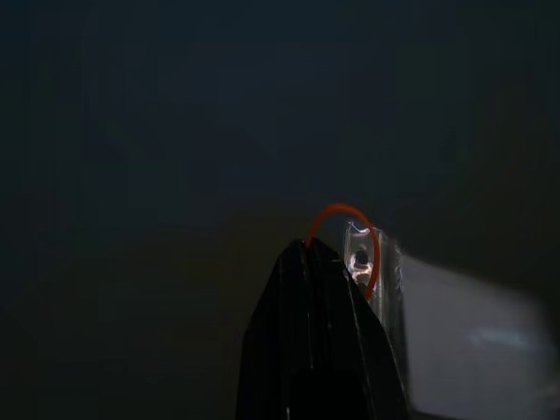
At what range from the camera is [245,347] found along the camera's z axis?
77 millimetres

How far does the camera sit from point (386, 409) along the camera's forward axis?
0.204 feet

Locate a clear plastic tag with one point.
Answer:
(445, 328)

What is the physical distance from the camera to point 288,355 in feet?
0.223

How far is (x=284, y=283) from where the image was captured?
8.4 cm

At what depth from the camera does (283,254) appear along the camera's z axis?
9.7cm

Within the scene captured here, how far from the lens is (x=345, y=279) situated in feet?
0.274

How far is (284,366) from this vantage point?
6.6 cm

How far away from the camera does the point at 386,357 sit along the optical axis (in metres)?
0.069

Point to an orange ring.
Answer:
(343, 212)
